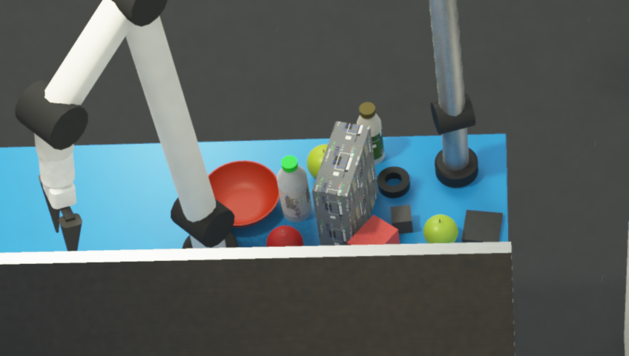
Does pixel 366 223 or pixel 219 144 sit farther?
pixel 219 144

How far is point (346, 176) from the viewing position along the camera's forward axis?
379.3 centimetres

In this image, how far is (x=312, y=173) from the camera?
158.02 inches

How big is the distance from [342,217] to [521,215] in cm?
112.9

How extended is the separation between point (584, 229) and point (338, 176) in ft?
3.898

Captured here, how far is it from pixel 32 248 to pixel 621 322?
1383mm

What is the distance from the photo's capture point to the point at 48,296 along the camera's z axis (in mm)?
3325

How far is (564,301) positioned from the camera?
4719 mm

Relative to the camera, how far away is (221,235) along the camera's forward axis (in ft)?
12.650

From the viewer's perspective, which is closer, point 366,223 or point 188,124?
point 188,124

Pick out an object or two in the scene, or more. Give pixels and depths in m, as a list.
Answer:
- tile (481, 226): 3.937 m

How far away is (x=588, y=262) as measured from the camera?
4.775 meters

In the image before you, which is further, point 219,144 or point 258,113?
point 258,113

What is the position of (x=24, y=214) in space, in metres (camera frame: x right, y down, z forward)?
(-0.552, 0.070, 4.065)

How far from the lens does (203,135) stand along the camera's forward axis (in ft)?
16.728

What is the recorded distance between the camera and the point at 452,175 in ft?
13.066

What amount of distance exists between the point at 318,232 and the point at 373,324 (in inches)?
21.74

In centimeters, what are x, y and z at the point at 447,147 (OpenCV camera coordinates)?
(24.6, -5.7, 393.8)
